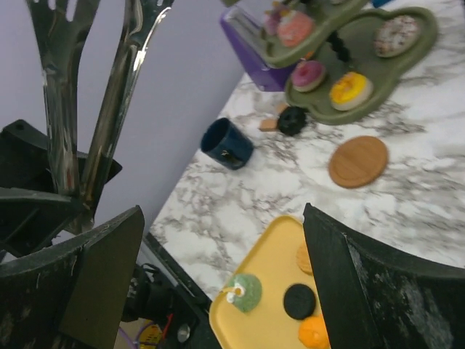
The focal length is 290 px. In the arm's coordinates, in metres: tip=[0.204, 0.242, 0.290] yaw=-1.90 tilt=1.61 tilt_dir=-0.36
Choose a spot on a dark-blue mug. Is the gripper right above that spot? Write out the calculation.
Dark-blue mug: pixel (223, 142)
Where the gripper would land: (398, 325)
Error right in the image ≈ -0.174 m
Error up in the image ≈ 0.351 m
Image right, in the arm's axes = (cos(yaw), sin(yaw)) = (cos(-1.90), sin(-1.90)) = (-0.323, -0.946)
Image up, in the arm's axes = (-sin(yaw), cos(yaw)) = (0.946, -0.323)
Move = error right × image right + error up × image up = -0.174 × (-0.323, -0.946) + 0.351 × (0.946, -0.323) = (0.388, 0.051) m
Goal = tip + move = (0.204, 0.242) + (0.388, 0.051) = (0.592, 0.293) m
Length of the move = √(0.388² + 0.051²) = 0.391 m
Lined up (within 0.02 m)? 0.391 ≥ 0.02, so no
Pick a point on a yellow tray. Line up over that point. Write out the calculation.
Yellow tray: pixel (265, 327)
Where the gripper would land: (398, 325)
Error right in the image ≈ -0.173 m
Error up in the image ≈ 0.029 m
Image right, in the arm's axes = (cos(yaw), sin(yaw)) = (cos(-1.90), sin(-1.90)) = (-0.323, -0.946)
Image up, in the arm's axes = (-sin(yaw), cos(yaw)) = (0.946, -0.323)
Move = error right × image right + error up × image up = -0.173 × (-0.323, -0.946) + 0.029 × (0.946, -0.323) = (0.083, 0.154) m
Goal = tip + move = (0.204, 0.242) + (0.083, 0.154) = (0.287, 0.396) m
Length of the move = √(0.083² + 0.154²) = 0.175 m
Lined up already (within 0.02 m)? 0.175 ≥ 0.02, so no
